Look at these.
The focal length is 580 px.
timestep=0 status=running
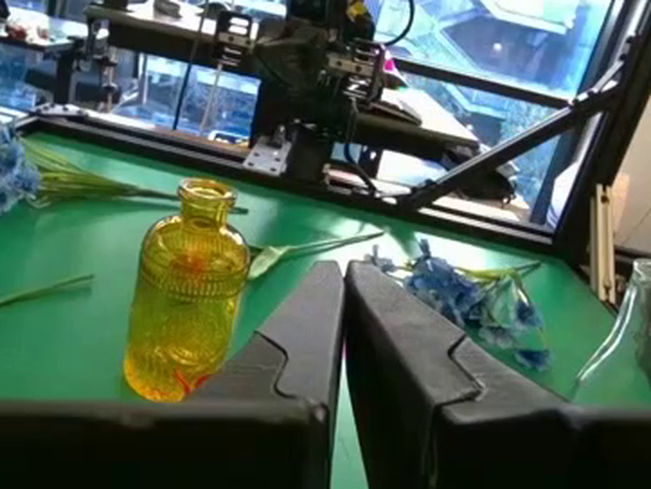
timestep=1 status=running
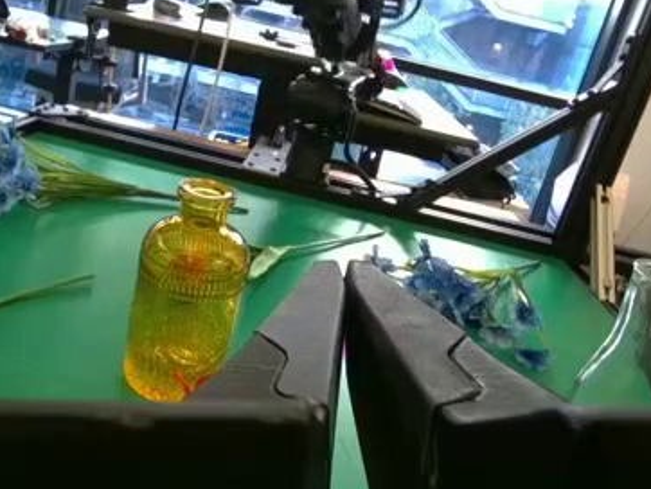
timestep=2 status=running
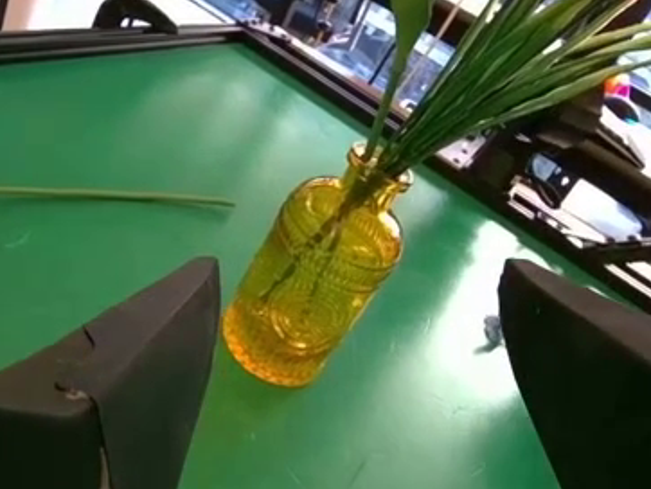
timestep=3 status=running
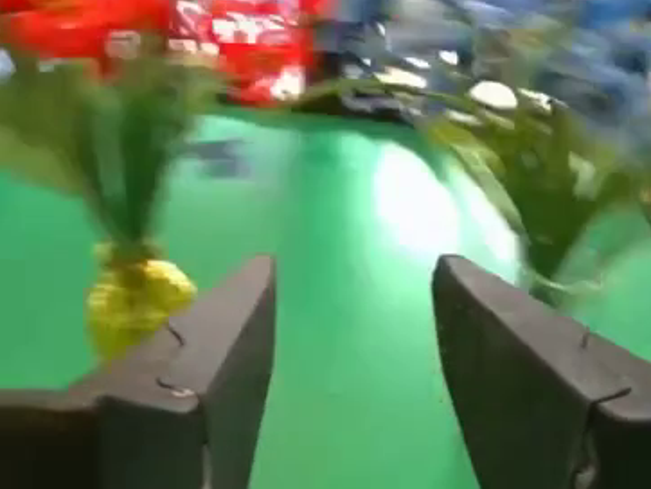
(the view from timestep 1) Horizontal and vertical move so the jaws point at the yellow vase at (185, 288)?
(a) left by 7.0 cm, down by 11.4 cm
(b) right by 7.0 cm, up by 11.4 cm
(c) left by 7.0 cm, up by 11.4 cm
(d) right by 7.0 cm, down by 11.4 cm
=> a
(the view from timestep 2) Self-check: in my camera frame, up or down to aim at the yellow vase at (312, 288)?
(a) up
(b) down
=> b
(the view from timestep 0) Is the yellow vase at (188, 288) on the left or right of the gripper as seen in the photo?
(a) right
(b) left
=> b
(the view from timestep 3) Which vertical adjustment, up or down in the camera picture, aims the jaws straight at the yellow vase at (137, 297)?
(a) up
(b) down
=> b
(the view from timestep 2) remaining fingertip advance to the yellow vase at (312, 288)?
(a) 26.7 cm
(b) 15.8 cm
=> b
